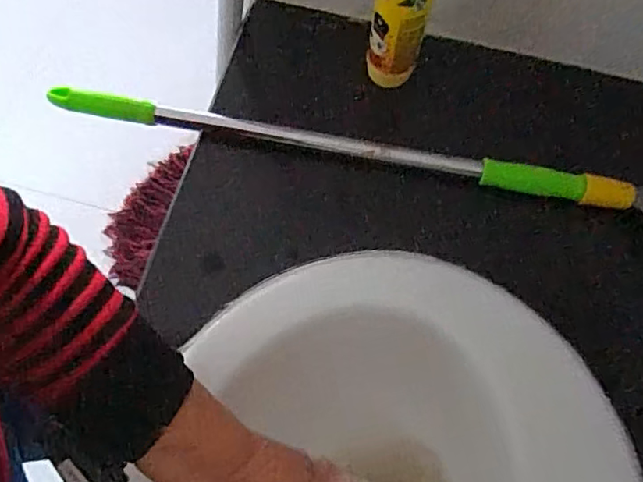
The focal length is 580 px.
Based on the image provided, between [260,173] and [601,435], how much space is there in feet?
1.306

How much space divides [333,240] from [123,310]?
281mm

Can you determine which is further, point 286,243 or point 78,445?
point 286,243

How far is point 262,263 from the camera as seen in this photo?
0.605m

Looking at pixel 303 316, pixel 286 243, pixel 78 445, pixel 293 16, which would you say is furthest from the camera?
pixel 293 16

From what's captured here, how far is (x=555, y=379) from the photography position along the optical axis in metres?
0.514

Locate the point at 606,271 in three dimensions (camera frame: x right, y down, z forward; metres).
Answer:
(0.290, 0.031, 0.594)

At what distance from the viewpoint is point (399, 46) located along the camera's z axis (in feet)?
1.906

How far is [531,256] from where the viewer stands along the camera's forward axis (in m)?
0.608

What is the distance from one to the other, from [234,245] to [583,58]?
43.3 centimetres

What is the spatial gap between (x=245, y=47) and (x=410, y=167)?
0.257 m

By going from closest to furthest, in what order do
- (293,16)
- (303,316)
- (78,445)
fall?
(78,445) → (303,316) → (293,16)

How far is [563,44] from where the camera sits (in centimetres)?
63.9

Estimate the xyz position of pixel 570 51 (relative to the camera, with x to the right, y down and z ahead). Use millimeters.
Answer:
(274, -208, 642)

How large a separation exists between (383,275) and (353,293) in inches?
1.31

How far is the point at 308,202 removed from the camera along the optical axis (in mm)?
603

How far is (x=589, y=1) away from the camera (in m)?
0.598

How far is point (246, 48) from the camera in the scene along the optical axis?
689 millimetres

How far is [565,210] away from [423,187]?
0.144 m

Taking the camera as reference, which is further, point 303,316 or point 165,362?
point 303,316

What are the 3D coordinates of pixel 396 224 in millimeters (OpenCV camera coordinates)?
(78, -17, 604)

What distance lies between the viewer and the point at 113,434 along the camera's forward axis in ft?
1.276

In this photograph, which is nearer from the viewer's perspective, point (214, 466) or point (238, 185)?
point (214, 466)
